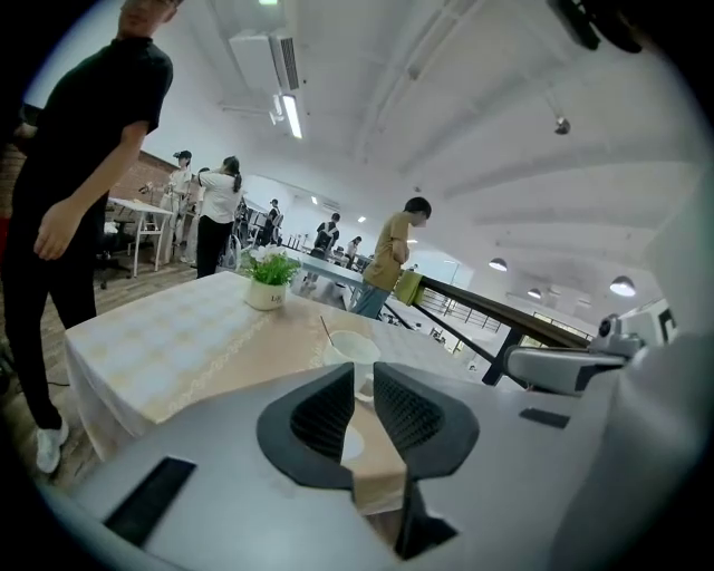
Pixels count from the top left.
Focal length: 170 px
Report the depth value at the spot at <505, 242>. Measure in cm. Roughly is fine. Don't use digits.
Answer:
three hundred eighty-six centimetres
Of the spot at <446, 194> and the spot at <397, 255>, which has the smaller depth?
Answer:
the spot at <397, 255>
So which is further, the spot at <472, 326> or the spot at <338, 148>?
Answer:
the spot at <472, 326>
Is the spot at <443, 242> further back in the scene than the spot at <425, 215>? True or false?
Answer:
true
